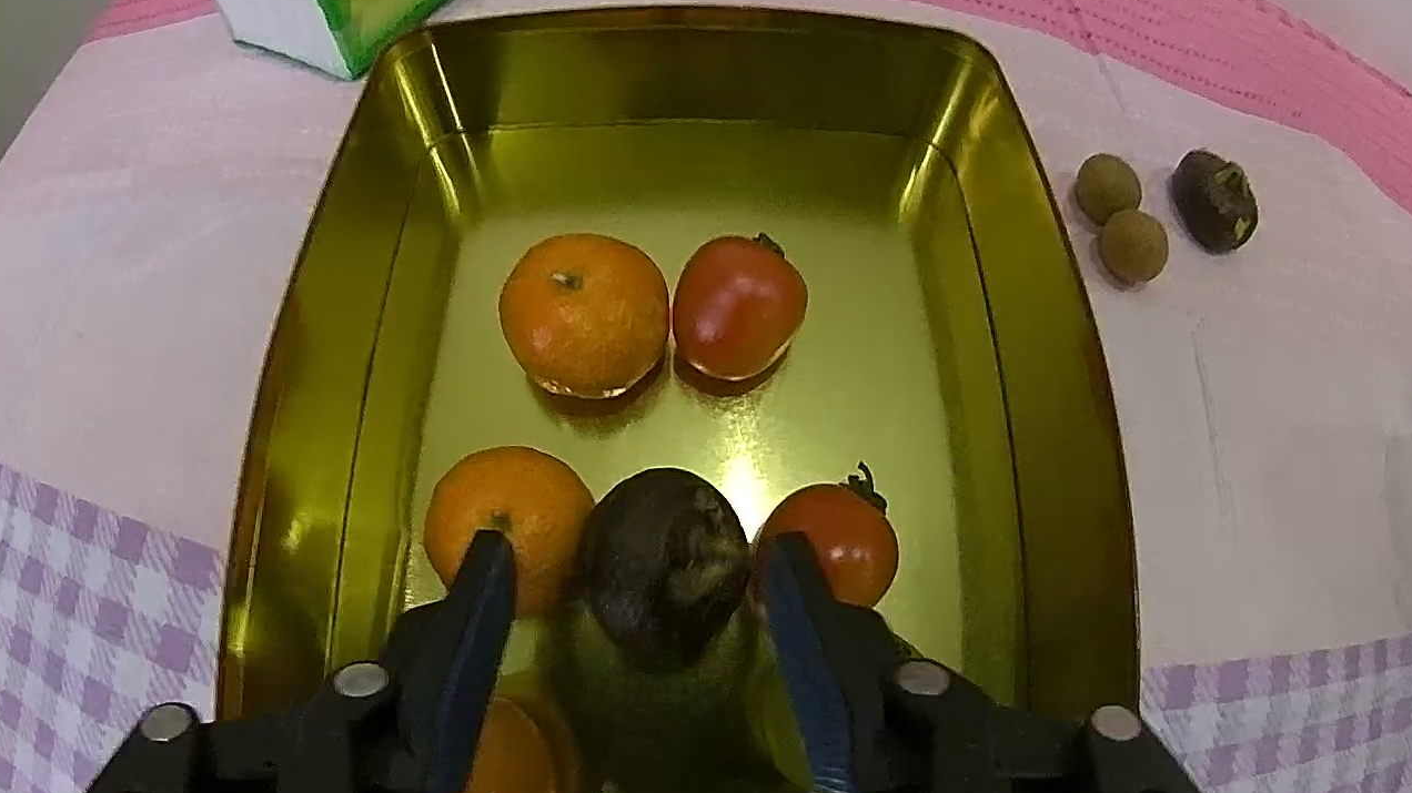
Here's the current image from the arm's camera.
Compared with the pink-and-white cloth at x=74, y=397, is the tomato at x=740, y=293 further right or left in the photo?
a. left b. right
b
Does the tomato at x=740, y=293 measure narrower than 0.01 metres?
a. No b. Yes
a
